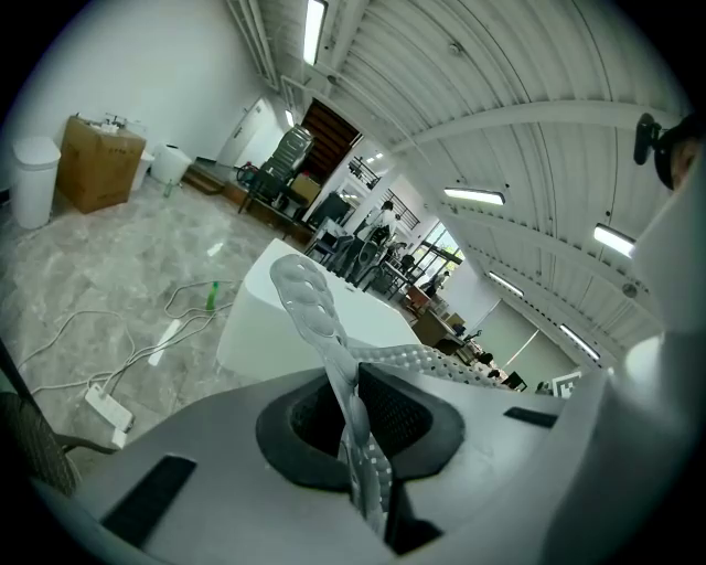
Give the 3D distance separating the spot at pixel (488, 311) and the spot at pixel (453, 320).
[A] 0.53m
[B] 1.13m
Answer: B
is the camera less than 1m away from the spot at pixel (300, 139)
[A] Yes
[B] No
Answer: B
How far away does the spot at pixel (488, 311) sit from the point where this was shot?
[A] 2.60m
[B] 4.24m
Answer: B
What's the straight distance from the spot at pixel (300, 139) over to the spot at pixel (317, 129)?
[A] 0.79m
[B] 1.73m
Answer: A
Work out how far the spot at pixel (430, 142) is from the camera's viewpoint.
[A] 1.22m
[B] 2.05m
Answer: B
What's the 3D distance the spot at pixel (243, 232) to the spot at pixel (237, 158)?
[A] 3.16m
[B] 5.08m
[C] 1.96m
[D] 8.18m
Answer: A
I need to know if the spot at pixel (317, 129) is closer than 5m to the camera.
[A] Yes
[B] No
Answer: A
